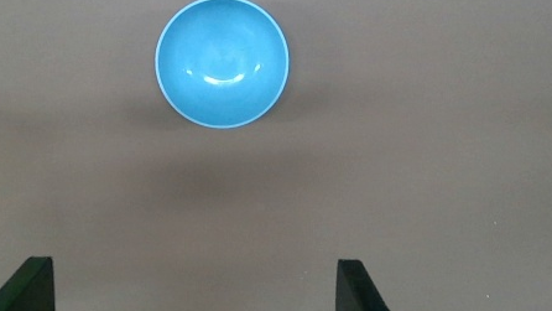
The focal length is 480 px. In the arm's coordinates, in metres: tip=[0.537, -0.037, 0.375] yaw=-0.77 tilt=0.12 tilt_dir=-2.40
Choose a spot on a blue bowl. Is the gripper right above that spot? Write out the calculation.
Blue bowl: pixel (222, 57)
Where the gripper would land: (220, 74)
Error right in the image ≈ 0.002 m
Error up in the image ≈ 0.018 m
Image right, in the arm's axes = (cos(yaw), sin(yaw)) = (cos(-0.77), sin(-0.77)) = (0.718, -0.696)
Image up, in the arm's axes = (-sin(yaw), cos(yaw)) = (0.696, 0.718)
Move = error right × image right + error up × image up = 0.002 × (0.718, -0.696) + 0.018 × (0.696, 0.718) = (0.014, 0.012) m
Goal = tip + move = (0.537, -0.037) + (0.014, 0.012) = (0.551, -0.025) m
Length of the move = √(0.014² + 0.012²) = 0.018 m
Lined up (within 0.02 m)? 0.018 < 0.02, so yes
